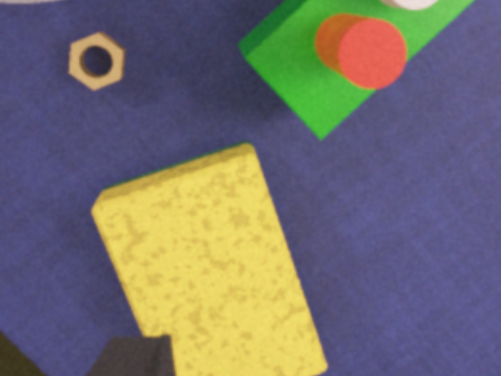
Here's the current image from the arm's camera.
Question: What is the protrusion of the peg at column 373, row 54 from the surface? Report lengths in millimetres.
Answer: 43 millimeters

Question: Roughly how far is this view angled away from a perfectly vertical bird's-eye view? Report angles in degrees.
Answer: 17°

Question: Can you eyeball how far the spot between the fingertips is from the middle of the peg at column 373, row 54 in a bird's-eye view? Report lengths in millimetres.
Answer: 42 millimeters

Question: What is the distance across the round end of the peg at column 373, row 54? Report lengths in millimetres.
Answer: 19 millimeters

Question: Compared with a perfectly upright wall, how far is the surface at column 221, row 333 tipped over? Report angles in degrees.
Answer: 90°

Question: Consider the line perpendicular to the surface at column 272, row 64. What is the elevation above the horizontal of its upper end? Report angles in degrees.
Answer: 90°

